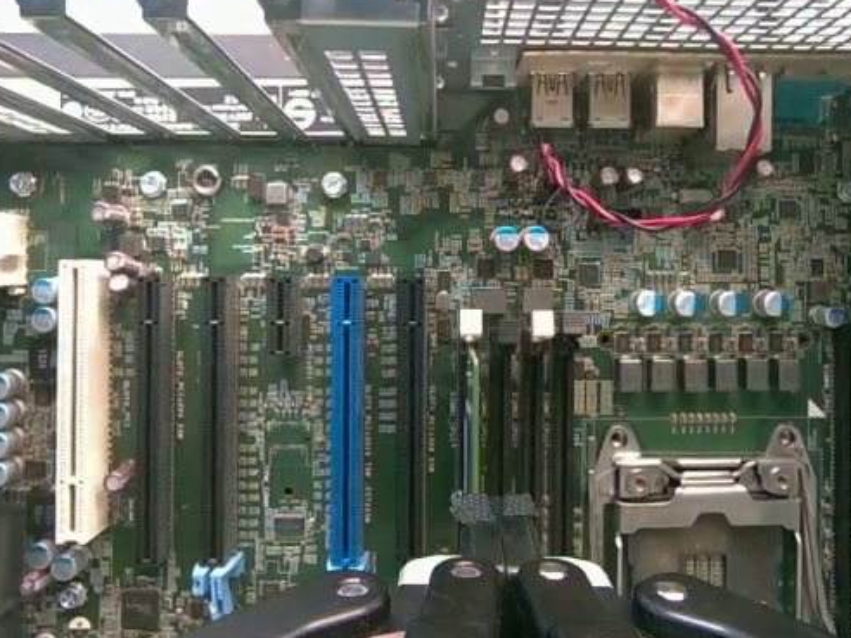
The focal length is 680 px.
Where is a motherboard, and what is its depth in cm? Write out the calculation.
Pixel: (341, 341)
Opposite edges: (25, 398), (834, 347)
Size in the image = √((834 − 25)² + (398 − 347)²) = 811 px
Actual size ≈ 26.9 cm
Distance from the camera = focal length × actual size ÷ size in the image = 680 × 26.9 ÷ 811 = 22.6 cm
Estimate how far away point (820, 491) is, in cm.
22.8
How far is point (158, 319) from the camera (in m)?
0.212
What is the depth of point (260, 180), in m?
0.223
